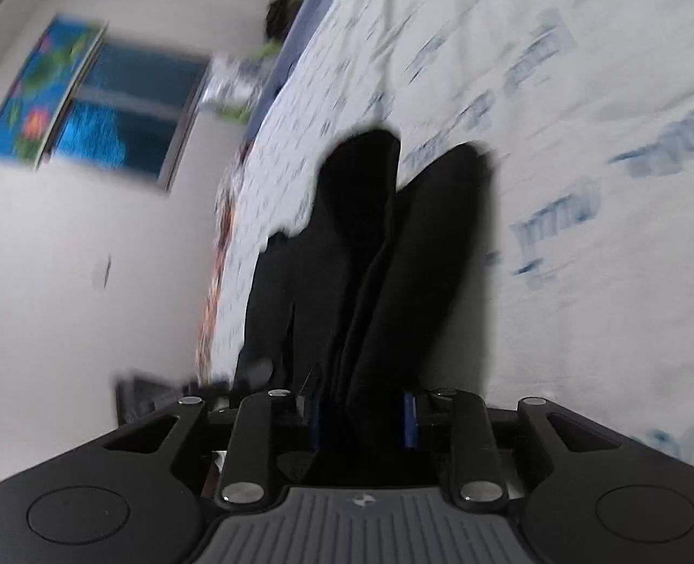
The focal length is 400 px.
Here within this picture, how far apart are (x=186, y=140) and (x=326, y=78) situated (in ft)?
7.601

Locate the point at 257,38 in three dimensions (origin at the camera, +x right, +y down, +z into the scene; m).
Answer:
(-0.677, -1.785, 2.551)

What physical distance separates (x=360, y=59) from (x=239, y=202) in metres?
0.729

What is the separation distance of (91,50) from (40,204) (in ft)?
3.811

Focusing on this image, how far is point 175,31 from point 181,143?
941 millimetres

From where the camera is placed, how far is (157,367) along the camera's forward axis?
6.992 feet

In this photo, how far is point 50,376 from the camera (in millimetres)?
1862

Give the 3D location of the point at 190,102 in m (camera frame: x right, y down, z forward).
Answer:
(-1.055, -1.187, 2.378)

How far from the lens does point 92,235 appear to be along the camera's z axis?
2059mm

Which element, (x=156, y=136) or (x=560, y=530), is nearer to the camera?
(x=560, y=530)

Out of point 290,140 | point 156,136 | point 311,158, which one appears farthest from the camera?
point 156,136

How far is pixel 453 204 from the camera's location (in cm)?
11.7

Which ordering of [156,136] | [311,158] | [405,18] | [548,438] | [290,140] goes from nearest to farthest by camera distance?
1. [548,438]
2. [405,18]
3. [311,158]
4. [290,140]
5. [156,136]

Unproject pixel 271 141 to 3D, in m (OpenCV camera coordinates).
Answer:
(-0.136, -0.250, 0.686)

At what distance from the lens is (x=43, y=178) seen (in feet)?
6.395

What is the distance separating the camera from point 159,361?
2.138 m

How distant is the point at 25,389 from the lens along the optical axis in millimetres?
1782

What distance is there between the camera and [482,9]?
131 millimetres

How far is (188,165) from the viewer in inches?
91.60

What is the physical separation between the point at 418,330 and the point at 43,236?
8.507 ft

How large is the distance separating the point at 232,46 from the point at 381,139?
2.963 m

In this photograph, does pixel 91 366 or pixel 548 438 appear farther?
pixel 91 366

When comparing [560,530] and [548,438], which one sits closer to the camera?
[560,530]
